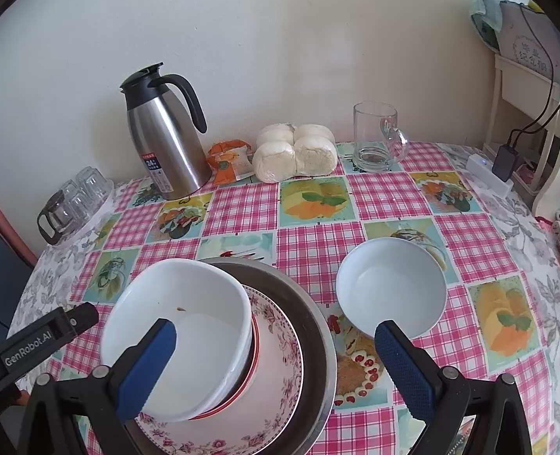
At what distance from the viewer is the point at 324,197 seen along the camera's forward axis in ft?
1.241

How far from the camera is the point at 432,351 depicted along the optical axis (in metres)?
0.191

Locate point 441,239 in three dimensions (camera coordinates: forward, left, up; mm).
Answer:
(285, -230, -12)

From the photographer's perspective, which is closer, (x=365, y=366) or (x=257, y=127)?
(x=365, y=366)

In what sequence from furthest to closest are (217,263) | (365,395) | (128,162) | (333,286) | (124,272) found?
(128,162) → (124,272) → (333,286) → (217,263) → (365,395)

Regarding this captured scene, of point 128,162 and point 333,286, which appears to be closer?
point 333,286

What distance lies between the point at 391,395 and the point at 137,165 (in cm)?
74.5

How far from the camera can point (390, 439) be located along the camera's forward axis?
0.453ft

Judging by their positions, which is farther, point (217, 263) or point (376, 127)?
point (376, 127)

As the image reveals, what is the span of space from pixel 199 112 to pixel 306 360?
397mm

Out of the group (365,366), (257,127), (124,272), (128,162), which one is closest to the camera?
(365,366)

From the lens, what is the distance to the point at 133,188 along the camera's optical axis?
0.543 metres

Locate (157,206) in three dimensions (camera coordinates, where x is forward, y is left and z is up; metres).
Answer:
(0.460, 0.258, 0.049)

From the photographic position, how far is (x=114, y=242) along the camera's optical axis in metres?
0.402

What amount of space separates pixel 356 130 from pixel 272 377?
0.398 m

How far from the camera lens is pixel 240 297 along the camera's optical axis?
5.49 inches

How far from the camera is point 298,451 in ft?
0.370

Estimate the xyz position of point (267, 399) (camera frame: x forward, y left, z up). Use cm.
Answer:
(16.3, 1.0, -14.3)

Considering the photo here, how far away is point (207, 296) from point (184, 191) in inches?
13.16

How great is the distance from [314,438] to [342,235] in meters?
0.251

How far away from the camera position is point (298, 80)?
448mm

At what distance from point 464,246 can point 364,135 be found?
245mm

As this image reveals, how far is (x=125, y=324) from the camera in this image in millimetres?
145
